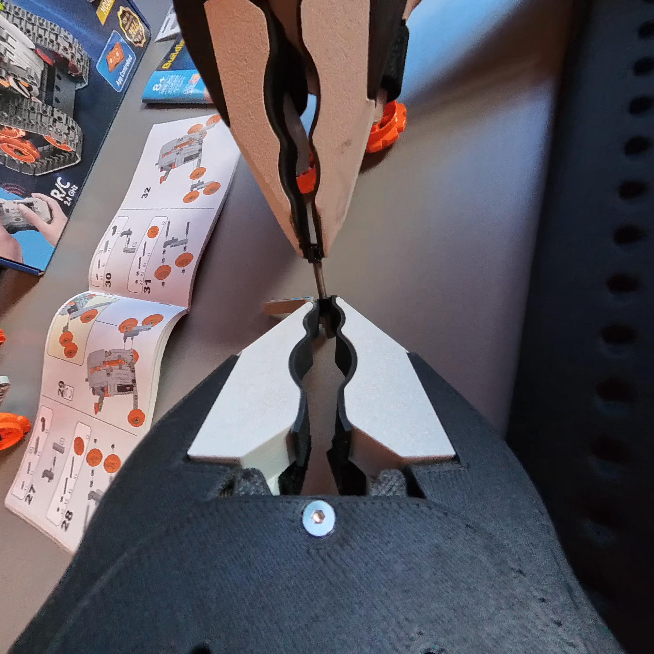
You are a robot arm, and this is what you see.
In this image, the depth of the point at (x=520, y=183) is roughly fifteen centimetres.
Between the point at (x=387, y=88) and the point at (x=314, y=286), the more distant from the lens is the point at (x=314, y=286).
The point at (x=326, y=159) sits eleven centimetres from the camera.
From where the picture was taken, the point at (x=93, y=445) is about twenty centimetres away.
